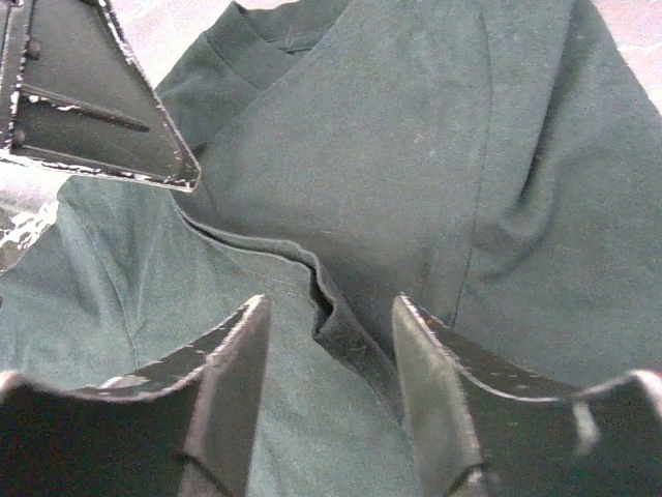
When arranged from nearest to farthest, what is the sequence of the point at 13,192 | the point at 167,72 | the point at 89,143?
1. the point at 89,143
2. the point at 167,72
3. the point at 13,192

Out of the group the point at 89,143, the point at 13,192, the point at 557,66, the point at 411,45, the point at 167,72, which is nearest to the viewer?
the point at 89,143

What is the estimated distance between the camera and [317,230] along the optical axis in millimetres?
209

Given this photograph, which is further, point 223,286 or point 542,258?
point 223,286

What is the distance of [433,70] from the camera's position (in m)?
0.203

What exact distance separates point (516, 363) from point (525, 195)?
0.241 feet

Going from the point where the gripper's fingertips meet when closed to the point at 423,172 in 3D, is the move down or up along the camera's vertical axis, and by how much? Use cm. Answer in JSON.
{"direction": "up", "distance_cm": 5.8}

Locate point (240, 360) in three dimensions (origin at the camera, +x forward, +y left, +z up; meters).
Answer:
(0.104, 0.024, -0.028)

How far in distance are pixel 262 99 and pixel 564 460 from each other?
0.228 metres

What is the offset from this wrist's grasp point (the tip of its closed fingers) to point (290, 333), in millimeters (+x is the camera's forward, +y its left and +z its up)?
(55, 21, -21)

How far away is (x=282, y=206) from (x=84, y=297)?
14.5 cm

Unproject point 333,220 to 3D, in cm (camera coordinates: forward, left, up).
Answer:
(20.7, 0.1, 1.7)

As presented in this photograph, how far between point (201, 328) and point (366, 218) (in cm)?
10.8

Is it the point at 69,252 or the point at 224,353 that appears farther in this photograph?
the point at 69,252

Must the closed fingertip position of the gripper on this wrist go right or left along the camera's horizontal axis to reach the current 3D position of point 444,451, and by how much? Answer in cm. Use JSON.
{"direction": "right", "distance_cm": 2.5}

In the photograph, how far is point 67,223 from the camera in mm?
269

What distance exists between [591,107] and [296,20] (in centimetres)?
16.5

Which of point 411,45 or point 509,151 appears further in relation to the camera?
point 411,45

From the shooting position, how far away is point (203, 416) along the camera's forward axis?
0.250 feet

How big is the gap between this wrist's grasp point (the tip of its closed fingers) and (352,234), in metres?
0.061

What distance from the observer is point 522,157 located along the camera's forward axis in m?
0.182

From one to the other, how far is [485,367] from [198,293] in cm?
17.9

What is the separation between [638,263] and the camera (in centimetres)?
16.1

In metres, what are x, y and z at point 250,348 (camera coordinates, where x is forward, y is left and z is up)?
(0.117, 0.024, -0.028)

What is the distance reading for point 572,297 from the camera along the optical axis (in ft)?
0.545

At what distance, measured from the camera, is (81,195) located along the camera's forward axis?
269 millimetres

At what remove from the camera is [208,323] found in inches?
8.66
